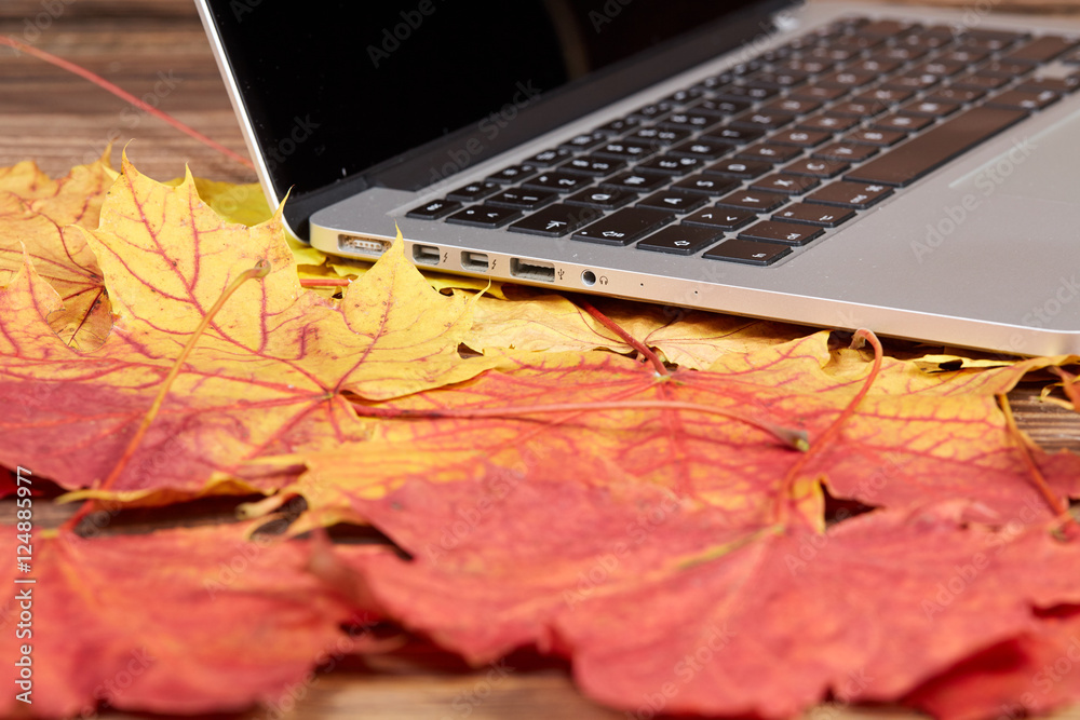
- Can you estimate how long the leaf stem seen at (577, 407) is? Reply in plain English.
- It comes to about 98 millimeters.
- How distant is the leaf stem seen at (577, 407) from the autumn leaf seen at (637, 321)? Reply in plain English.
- roughly 69 millimeters
